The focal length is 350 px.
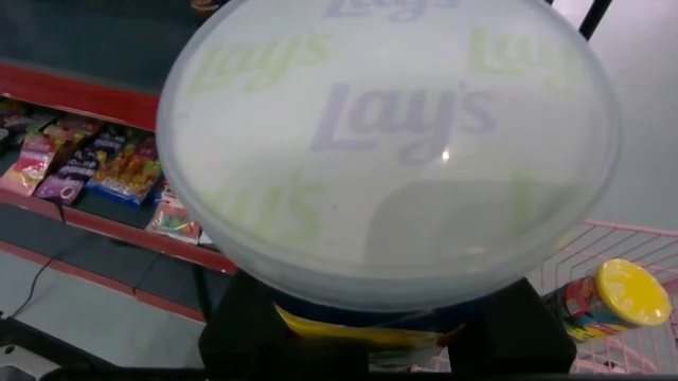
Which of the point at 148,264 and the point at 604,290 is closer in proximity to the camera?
the point at 604,290

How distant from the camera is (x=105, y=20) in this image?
48.7 centimetres

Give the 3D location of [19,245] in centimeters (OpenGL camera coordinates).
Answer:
(-108.7, -18.4, -120.5)

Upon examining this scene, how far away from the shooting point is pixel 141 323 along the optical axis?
110.5cm

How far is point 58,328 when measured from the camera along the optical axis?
3.647 feet

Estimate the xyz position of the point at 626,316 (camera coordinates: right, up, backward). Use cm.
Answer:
(28.4, -12.2, -33.7)

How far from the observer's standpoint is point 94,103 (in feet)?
1.315

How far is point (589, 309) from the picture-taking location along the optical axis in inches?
14.50

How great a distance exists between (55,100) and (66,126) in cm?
62.9

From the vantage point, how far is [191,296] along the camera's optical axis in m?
1.078

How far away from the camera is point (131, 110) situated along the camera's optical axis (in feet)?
1.277

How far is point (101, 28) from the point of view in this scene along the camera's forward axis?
0.473 metres

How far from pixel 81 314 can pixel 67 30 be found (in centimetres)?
101.1

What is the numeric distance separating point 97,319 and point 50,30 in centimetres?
97.7

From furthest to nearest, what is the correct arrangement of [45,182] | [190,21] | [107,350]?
[107,350] > [45,182] > [190,21]

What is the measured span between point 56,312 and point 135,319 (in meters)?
0.267

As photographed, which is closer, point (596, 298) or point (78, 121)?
point (596, 298)
